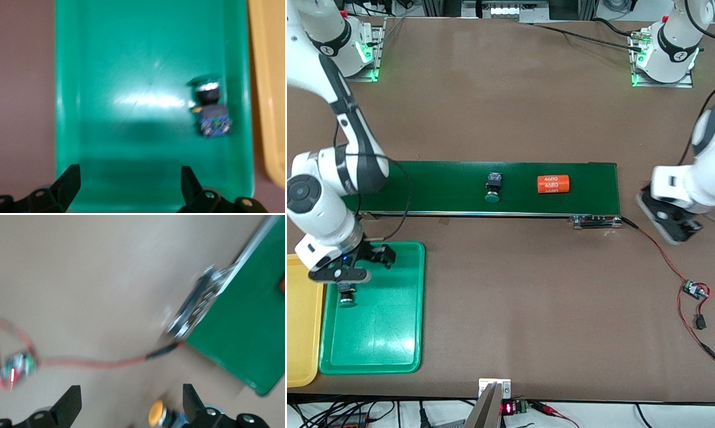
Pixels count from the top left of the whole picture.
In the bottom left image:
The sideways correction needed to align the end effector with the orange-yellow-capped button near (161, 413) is 40 millimeters to the right.
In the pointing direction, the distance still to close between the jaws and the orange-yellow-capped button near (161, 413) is 116 millimeters.
